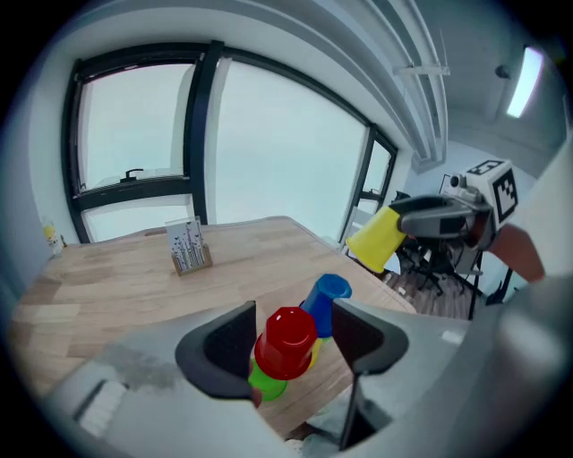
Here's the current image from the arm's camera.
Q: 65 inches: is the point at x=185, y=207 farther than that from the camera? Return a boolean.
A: False
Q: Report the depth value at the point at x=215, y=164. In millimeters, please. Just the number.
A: 748
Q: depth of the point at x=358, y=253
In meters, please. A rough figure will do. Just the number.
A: 0.16
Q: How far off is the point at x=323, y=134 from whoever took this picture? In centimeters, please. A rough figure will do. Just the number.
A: 104
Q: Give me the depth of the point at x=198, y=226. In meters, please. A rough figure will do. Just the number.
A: 0.32
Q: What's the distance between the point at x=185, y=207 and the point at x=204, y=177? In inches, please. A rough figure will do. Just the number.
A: 9
